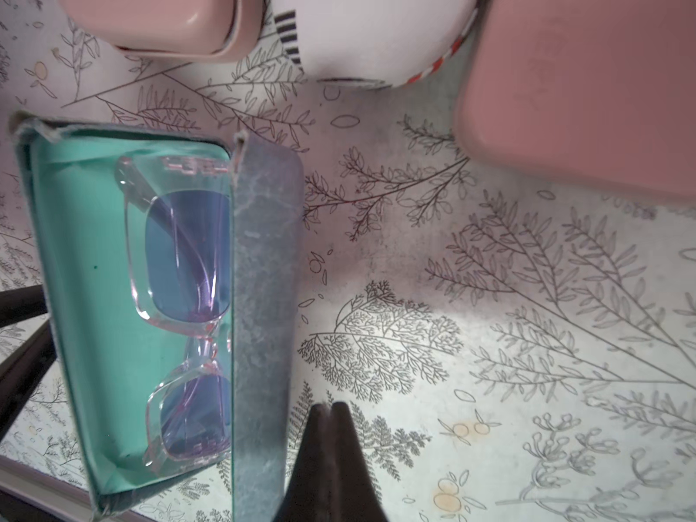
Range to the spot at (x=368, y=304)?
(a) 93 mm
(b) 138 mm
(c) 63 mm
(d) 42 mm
(b)
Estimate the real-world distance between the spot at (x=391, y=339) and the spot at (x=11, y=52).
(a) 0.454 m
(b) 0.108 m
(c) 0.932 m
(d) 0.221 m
(d)
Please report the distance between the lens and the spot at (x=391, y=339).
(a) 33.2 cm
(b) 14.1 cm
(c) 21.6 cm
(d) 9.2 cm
(b)
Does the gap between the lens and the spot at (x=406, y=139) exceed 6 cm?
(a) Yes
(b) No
(a)
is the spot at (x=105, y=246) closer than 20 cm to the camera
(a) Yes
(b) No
(a)
